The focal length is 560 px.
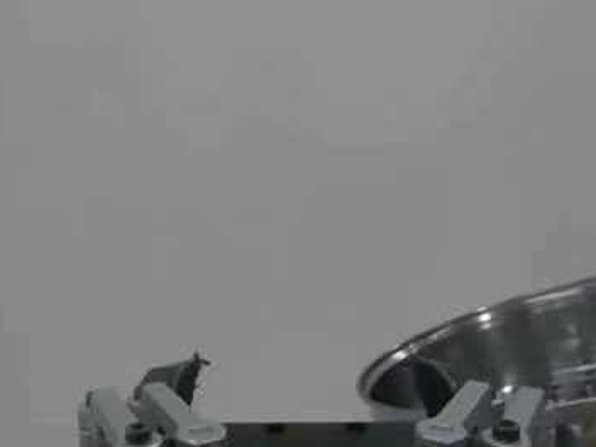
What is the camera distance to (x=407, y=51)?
73.4cm

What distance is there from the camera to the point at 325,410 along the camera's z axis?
65.5cm

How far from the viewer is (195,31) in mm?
666

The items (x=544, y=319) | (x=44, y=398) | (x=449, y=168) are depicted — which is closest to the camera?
(x=544, y=319)

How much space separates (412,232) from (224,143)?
0.258 meters

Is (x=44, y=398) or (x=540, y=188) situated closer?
(x=44, y=398)

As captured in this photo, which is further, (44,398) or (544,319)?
(44,398)

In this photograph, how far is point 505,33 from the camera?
77.3 cm

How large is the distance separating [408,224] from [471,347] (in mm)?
245

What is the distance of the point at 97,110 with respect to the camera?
2.061ft

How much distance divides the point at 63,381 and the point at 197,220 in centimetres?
23.0

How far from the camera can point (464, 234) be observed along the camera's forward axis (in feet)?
2.370

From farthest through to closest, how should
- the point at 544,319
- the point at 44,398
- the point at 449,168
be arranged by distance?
the point at 449,168
the point at 44,398
the point at 544,319

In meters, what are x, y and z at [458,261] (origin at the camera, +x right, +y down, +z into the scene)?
(0.203, 0.049, 0.716)

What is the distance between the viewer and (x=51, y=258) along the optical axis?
0.602 meters

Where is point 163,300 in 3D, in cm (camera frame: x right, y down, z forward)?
(-15.3, 8.7, 62.5)

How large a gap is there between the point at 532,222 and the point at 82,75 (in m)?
0.592

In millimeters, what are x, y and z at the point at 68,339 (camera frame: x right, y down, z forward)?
(-252, 127, 598)

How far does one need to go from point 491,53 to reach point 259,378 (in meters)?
0.524

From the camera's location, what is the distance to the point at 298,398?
0.650 metres

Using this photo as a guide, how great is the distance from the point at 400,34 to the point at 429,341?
1.417 feet

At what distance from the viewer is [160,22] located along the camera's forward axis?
0.656m

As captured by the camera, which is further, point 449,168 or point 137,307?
point 449,168
